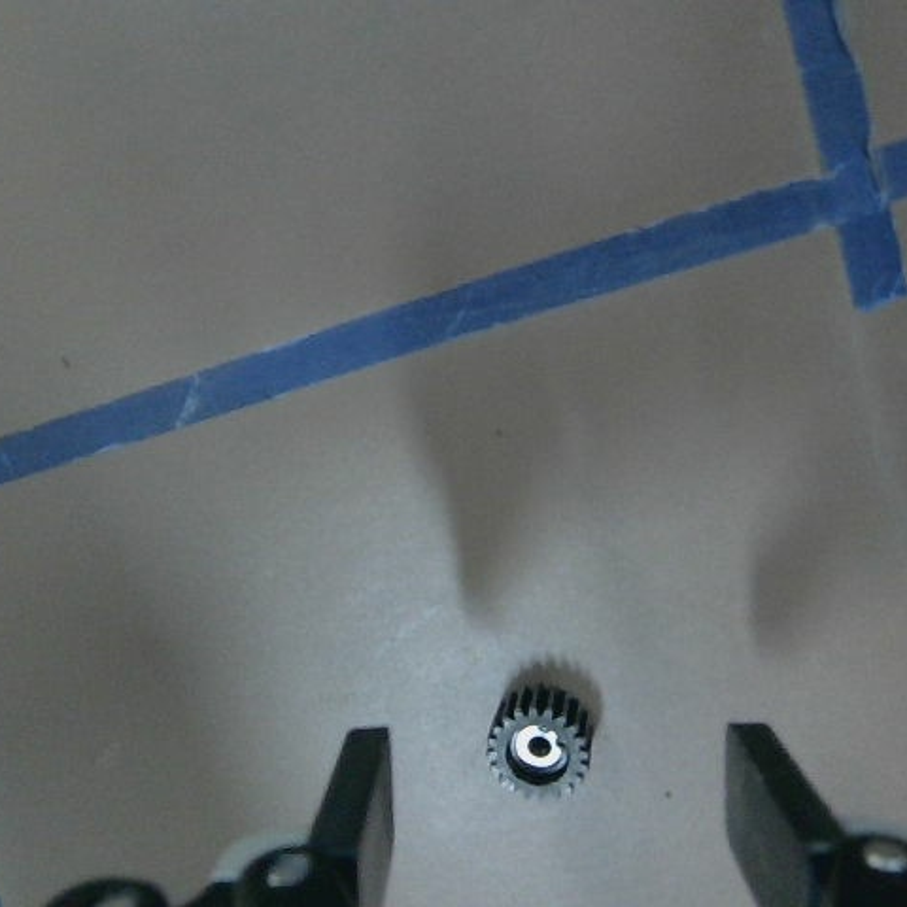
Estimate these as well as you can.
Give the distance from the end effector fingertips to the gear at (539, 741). 2.8 cm.
